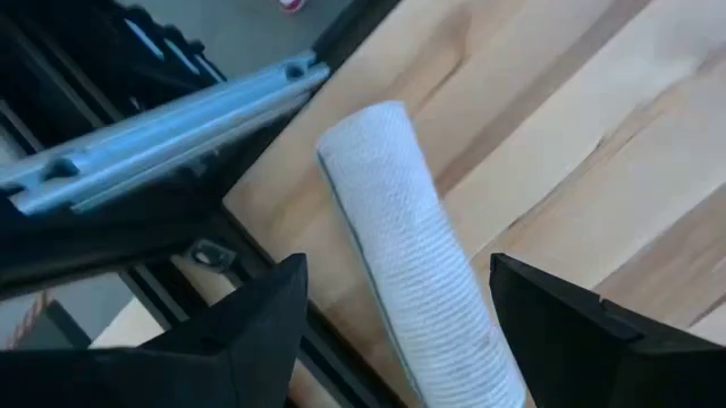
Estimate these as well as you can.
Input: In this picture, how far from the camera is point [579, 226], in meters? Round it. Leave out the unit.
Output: 0.19
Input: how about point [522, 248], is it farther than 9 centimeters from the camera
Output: yes
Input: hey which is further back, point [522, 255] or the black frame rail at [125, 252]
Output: point [522, 255]
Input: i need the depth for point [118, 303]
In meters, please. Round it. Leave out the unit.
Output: 0.24
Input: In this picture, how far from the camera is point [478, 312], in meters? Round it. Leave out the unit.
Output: 0.17
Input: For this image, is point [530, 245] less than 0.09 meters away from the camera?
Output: no
